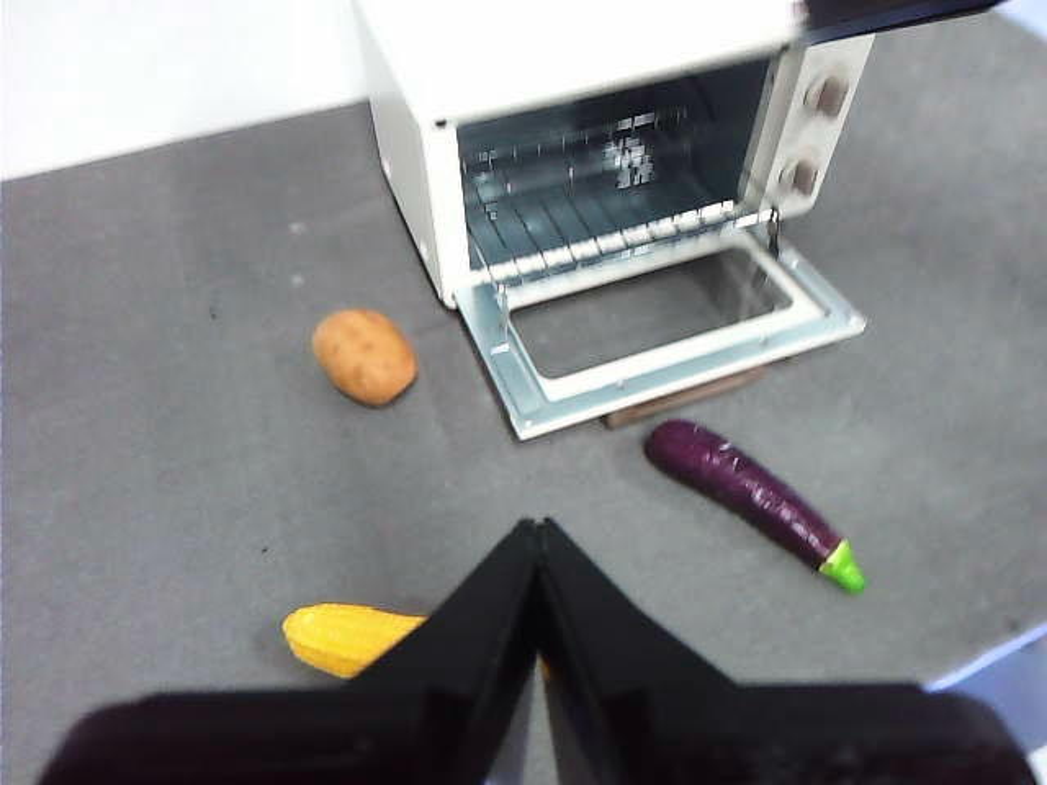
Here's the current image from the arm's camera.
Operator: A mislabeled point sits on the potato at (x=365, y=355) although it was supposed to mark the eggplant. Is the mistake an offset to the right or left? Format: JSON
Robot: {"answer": "left"}
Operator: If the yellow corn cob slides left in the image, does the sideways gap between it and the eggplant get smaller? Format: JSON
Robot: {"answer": "no"}
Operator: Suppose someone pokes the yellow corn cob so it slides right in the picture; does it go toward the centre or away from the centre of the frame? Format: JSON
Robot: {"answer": "toward the centre"}
